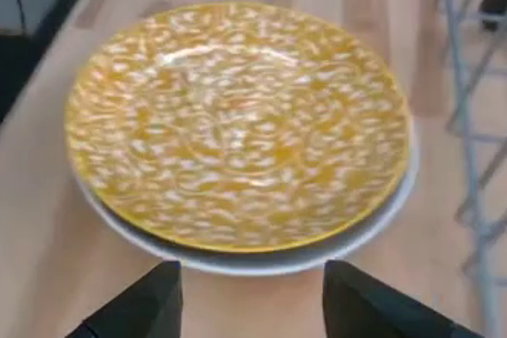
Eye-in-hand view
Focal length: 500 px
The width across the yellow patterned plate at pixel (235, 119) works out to 21.3 centimetres.
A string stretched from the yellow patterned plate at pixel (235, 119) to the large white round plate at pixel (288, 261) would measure 11.6 centimetres.
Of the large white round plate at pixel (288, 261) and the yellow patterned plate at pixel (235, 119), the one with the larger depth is the yellow patterned plate.
